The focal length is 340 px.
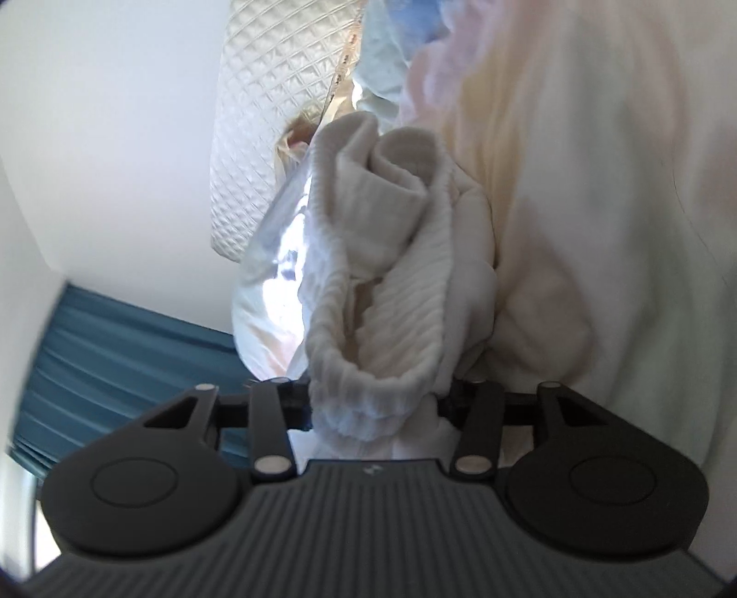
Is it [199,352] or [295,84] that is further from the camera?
[199,352]

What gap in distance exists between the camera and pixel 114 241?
153.7 cm

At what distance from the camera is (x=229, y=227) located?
1265mm

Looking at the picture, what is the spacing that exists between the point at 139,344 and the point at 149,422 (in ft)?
8.50

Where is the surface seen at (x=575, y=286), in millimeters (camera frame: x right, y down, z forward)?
(94, -1, 141)

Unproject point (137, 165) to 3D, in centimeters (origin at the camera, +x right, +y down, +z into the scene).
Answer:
(-100.3, -51.9, 112.3)

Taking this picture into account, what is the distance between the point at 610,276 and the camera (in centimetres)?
12.5

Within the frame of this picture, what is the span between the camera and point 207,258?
163.5cm

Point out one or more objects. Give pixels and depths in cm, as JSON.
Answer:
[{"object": "bunched white ribbed garment", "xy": [392, 276], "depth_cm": 12.4}]

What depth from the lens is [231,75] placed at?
78.2 cm

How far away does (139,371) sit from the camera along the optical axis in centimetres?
192.4

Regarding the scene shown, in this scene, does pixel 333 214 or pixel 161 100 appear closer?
pixel 333 214

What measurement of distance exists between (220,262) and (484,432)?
180.6 cm

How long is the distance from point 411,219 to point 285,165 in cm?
85.0

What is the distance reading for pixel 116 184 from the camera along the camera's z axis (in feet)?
3.92

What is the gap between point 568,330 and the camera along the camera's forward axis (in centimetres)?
14.2

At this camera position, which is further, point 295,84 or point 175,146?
point 175,146

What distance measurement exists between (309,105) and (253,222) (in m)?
0.54
